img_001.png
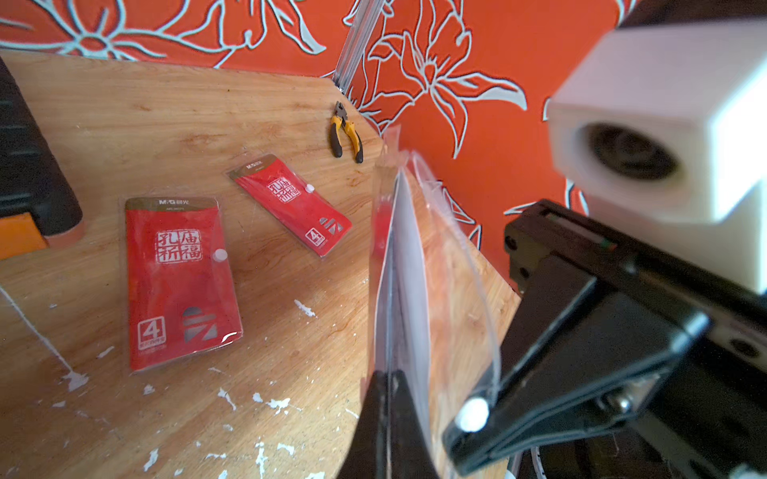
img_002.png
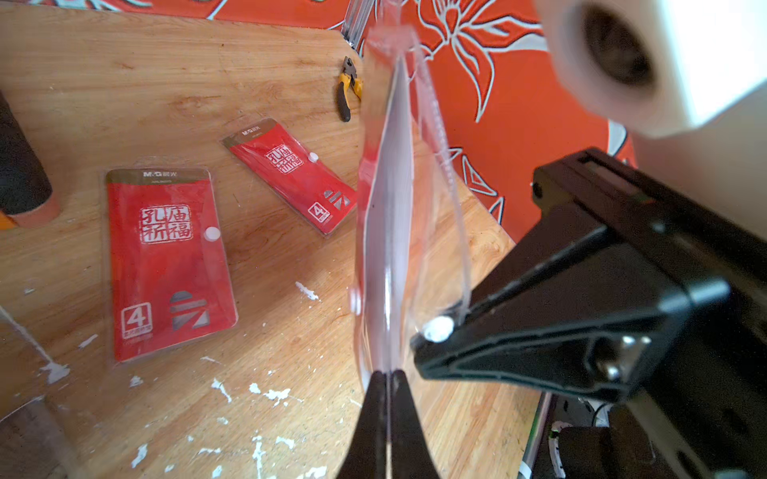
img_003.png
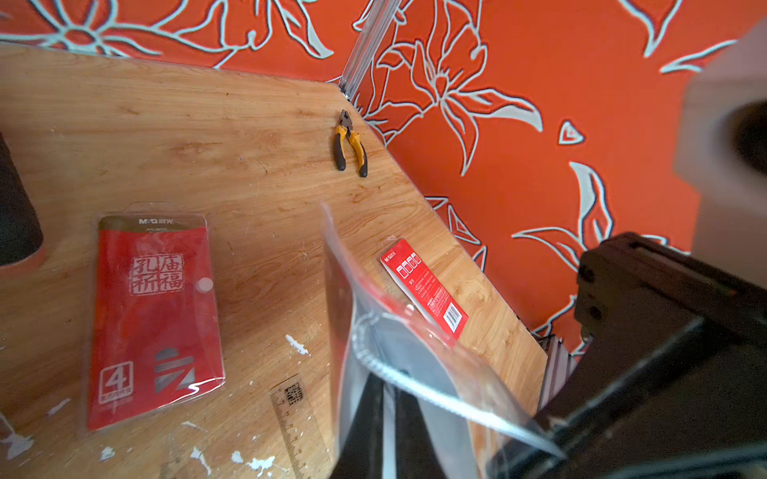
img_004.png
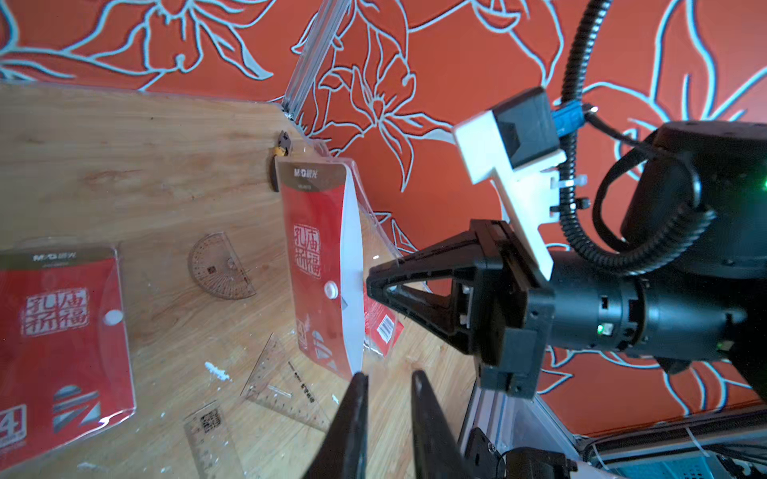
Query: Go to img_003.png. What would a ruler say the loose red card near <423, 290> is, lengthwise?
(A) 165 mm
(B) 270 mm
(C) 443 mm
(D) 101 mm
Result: A
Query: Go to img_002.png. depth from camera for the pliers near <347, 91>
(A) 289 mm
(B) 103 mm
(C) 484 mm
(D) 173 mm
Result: C
